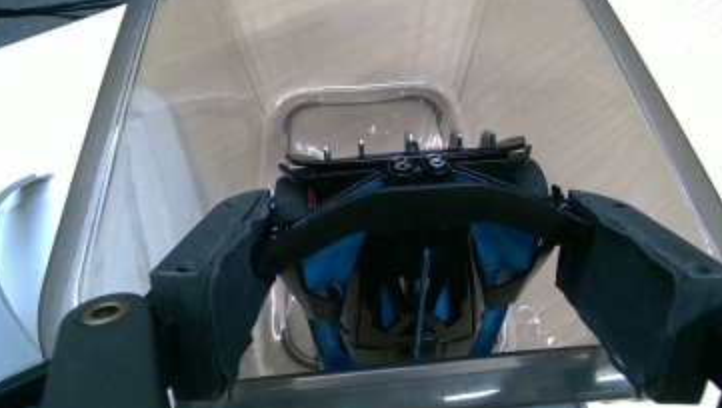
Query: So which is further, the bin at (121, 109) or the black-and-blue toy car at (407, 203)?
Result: the bin
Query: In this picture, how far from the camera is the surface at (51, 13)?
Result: 1346 millimeters
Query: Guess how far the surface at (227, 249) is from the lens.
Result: 75 millimeters
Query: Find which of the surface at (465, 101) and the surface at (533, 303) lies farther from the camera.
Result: the surface at (465, 101)
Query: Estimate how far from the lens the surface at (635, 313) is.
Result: 72 millimeters
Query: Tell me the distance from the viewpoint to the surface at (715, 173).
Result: 263 millimeters
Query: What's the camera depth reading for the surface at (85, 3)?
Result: 1364 millimeters
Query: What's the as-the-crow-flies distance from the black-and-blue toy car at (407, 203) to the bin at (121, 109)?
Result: 96 millimeters
